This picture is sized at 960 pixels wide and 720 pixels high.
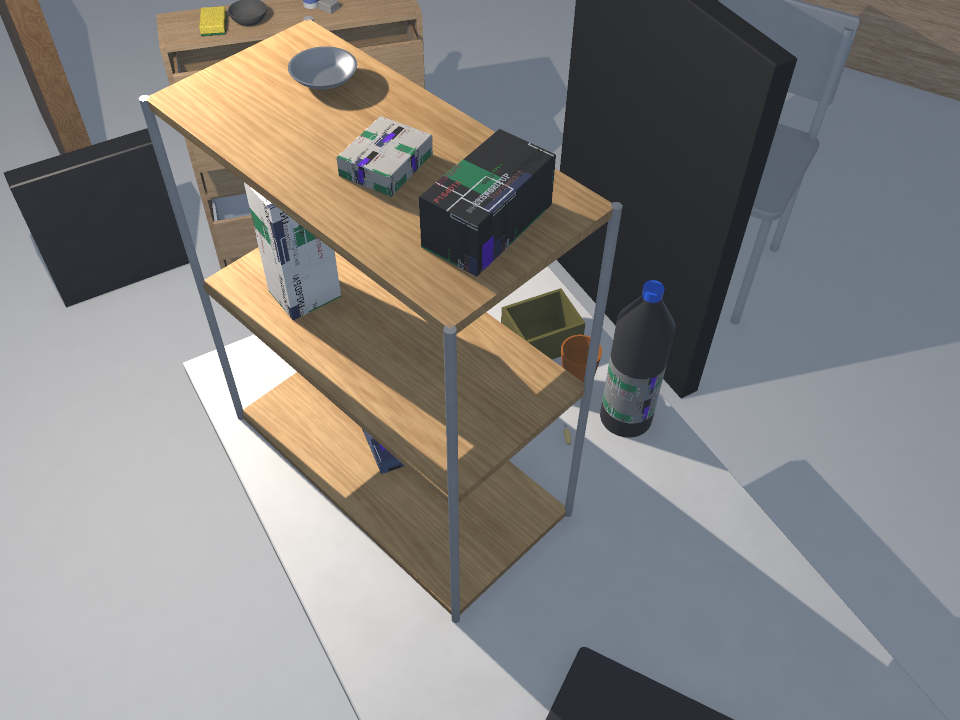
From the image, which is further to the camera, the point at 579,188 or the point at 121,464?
the point at 121,464

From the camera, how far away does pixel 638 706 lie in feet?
4.229

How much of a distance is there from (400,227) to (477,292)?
4.77 inches

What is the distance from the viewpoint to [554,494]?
1514mm

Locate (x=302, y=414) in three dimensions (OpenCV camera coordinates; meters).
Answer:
(-0.295, 0.091, 1.592)

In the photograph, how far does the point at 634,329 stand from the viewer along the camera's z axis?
1405 millimetres

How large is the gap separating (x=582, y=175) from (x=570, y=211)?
1853 mm

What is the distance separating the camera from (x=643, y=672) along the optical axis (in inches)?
52.42

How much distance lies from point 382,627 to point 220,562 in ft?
3.979

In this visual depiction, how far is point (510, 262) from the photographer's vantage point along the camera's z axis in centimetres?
95.2

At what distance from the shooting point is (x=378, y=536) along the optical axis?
144.7 cm

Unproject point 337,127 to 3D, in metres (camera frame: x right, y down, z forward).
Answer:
(-0.162, -0.265, 1.089)

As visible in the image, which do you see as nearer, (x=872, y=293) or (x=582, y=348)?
(x=582, y=348)

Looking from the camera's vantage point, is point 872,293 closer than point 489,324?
No

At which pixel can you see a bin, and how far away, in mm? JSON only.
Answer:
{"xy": [544, 320], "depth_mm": 1747}

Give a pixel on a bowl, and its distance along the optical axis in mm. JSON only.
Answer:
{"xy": [322, 67], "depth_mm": 1158}

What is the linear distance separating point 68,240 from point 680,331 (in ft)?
5.948

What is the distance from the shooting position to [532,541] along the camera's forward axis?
1445mm

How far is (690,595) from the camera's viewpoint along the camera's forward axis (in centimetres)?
140.6
